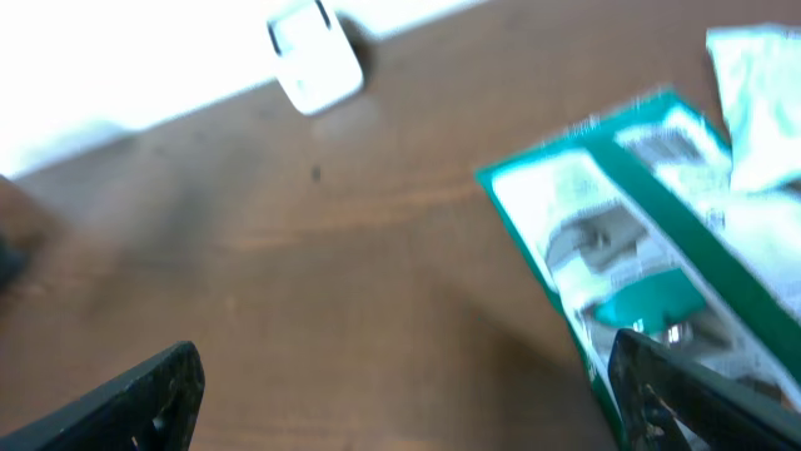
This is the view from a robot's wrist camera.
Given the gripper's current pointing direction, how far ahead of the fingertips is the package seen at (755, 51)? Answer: roughly 176 millimeters
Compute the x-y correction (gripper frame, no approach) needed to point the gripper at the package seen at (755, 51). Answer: 201 millimeters right, then 65 millimeters up
